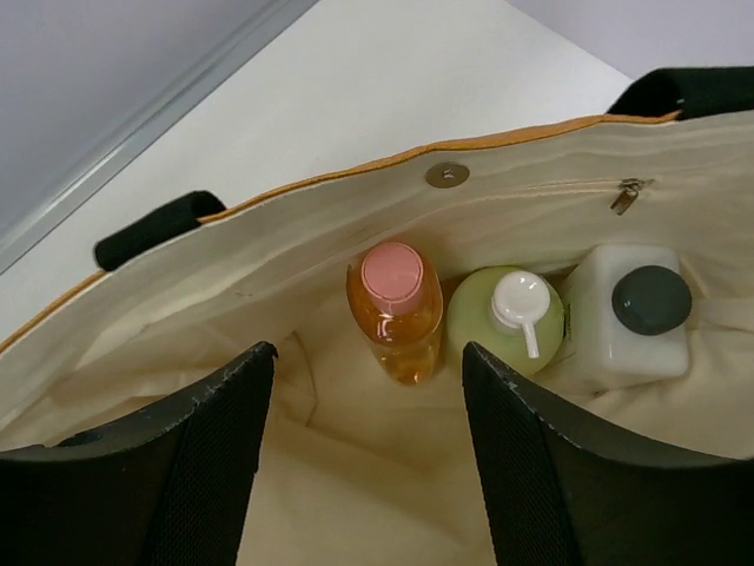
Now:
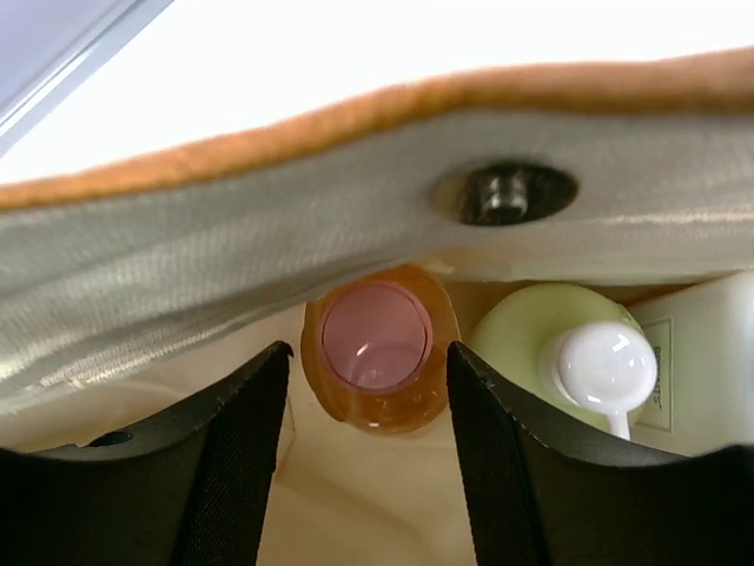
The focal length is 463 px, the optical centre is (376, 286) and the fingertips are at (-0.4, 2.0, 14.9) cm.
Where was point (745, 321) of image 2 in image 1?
[602, 275]
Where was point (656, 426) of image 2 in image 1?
[569, 354]
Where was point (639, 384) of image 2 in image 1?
[538, 302]
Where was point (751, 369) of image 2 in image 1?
[606, 301]
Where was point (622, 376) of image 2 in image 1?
[527, 297]
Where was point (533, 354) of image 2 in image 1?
[482, 306]
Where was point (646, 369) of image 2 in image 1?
[541, 292]
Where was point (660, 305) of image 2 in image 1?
[567, 279]
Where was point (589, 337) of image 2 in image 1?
[509, 279]
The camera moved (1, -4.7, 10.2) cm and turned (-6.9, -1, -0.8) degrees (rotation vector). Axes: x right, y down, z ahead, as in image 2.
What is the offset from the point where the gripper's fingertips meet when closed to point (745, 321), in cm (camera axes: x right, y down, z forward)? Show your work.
Match in image 1: (602, 275)
Lens distortion: small
Without the rotation = (602, 275) rotated by (6.9, 1, 0.8) degrees = (615, 222)
Parallax in x = 615 - 745 = -130 px
Pixels from centre = 615 - 376 = 239 px
Depth = (focal length * move right - pixels from centre * move ahead) / parallax = (463 * 1 - 239 * 10.2) / (-130) = (463 - 2437.8) / (-130) = -1974.8 / (-130) = 15.2 cm
Right of the camera: about 12.3 cm
Down from the camera: about 1.1 cm
Offset = (right, down, depth) - fingertips = (12.3, 1.1, 15.2) - (-0.4, 2.0, 14.9) = (12.7, -0.9, 0.3) cm
Between the fingers? no
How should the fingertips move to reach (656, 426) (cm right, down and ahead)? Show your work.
Match in image 1: (569, 354)
Lens distortion: small
Without the rotation = (569, 354) rotated by (6.9, 1, 0.8) degrees = (576, 301)
Parallax in y = 301 - 426 = -125 px
Pixels from centre = 301 - 286 = 15 px
Depth = (focal length * move down - pixels from centre * move ahead) / parallax = (463 * (-4.7) - 15 * 10.2) / (-125) = (-2176.1 - 153) / (-125) = -2329.1 / (-125) = 18.6 cm
Right of the camera: about 11.4 cm
Down from the camera: about 5.7 cm
Offset = (right, down, depth) - fingertips = (11.4, 5.7, 18.6) - (-0.4, 2.0, 14.9) = (11.8, 3.7, 3.7) cm
Between the fingers? no
